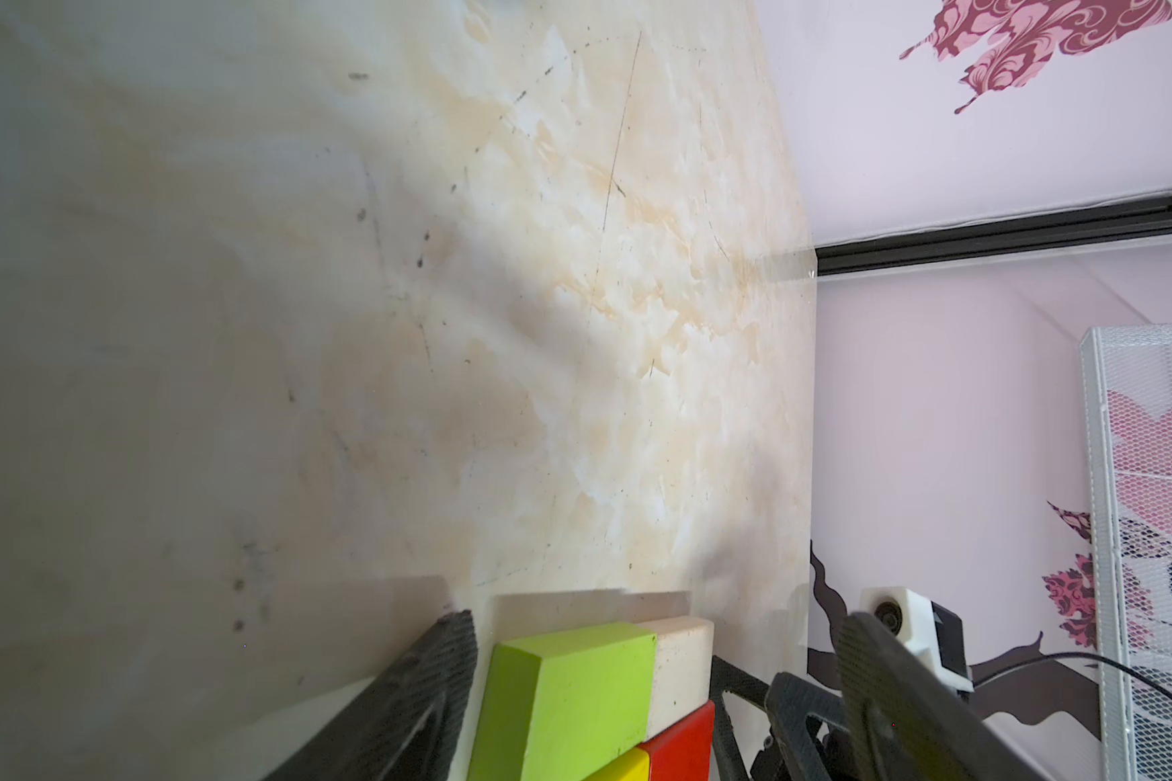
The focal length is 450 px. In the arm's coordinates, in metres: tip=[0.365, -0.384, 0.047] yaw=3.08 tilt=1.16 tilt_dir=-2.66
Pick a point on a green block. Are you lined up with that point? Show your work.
Green block: at (570, 684)
Spot straight below the gripper: (526, 608)
Error right in the image ≈ 0.000 m
Error up in the image ≈ -0.014 m
Image right, in the arm's axes = (cos(yaw), sin(yaw)) = (cos(3.08), sin(3.08)) = (-0.998, 0.062)
Image up, in the arm's axes = (-sin(yaw), cos(yaw)) = (-0.062, -0.998)
Move = error right · image right + error up · image up = 0.000 · (-0.998, 0.062) + (-0.014) · (-0.062, -0.998) = (0.001, 0.014) m
Target = tip + move = (0.365, -0.384) + (0.001, 0.014) = (0.366, -0.370) m
Length of the move = √(0.001² + 0.014²) = 0.014 m
Lined up (within 0.02 m)? 0.014 < 0.02, so yes
